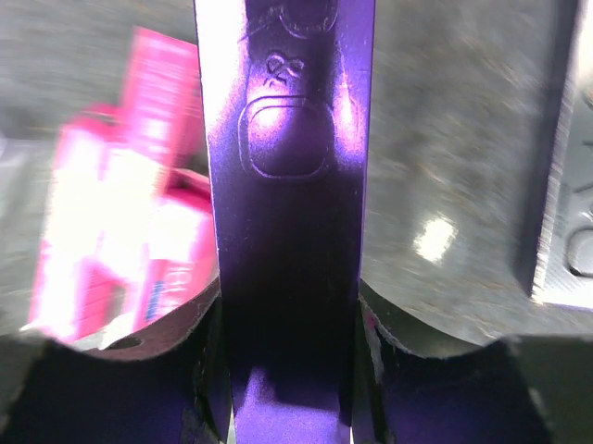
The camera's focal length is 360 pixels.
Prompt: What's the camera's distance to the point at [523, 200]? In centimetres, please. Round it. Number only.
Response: 20

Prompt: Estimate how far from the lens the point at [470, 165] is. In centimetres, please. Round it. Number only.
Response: 21

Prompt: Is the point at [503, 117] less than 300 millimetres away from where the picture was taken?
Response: Yes

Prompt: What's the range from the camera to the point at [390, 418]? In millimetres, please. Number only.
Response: 62

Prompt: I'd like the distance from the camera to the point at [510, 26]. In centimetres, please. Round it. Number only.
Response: 19

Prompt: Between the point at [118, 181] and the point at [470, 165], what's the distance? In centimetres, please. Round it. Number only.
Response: 22

